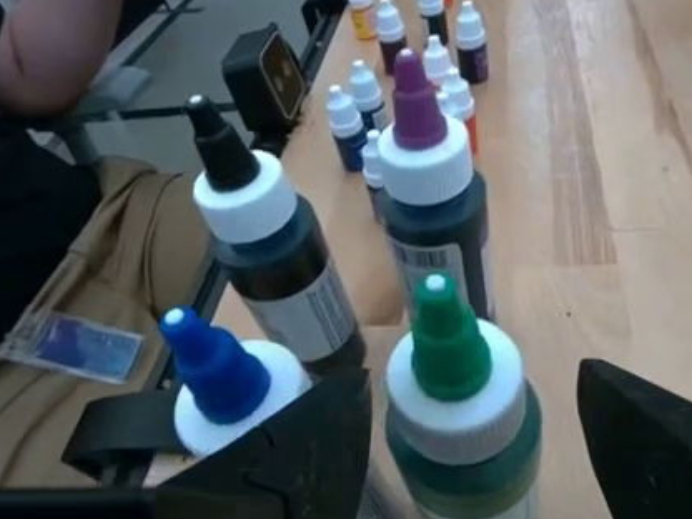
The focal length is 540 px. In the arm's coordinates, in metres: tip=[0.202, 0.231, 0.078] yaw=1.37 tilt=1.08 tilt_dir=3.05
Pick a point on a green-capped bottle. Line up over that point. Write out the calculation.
Green-capped bottle: pixel (461, 426)
Going straight down, the gripper lands at: (477, 379)
Offset right in the picture ≈ -0.004 m
Offset up in the picture ≈ -0.010 m
Picture right, in the arm's axes = (cos(yaw), sin(yaw)) = (cos(1.37), sin(1.37)) = (0.199, 0.980)
Picture up, in the arm's axes = (-sin(yaw), cos(yaw)) = (-0.980, 0.199)
Move = offset right * picture right + offset up * picture up = -0.004 * (0.199, 0.980) + (-0.010) * (-0.980, 0.199) = (0.009, -0.006) m
Target = tip + move = (0.202, 0.231) + (0.009, -0.006) = (0.211, 0.225) m
Distance to move = sqrt(0.009^2 + (-0.006)^2) = 0.011 m
Lined up already (within 0.02 m)? 0.011 < 0.02, so yes
